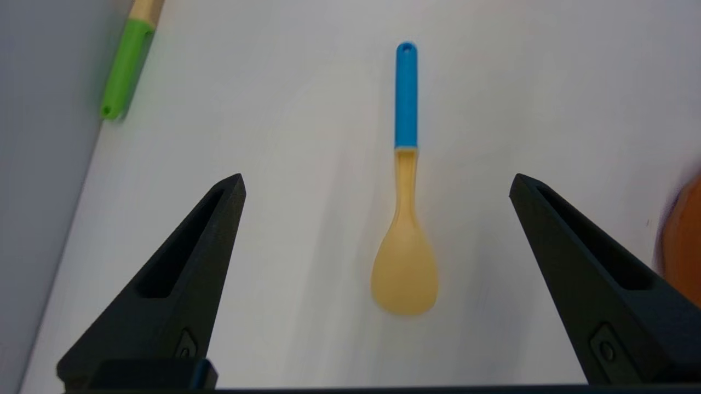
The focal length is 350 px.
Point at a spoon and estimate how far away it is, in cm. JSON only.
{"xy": [405, 274], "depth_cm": 22.4}
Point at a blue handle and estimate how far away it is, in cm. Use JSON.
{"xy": [405, 100], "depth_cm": 22.8}
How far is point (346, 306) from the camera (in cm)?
23.1
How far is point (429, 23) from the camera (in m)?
0.242
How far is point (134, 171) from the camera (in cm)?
26.4
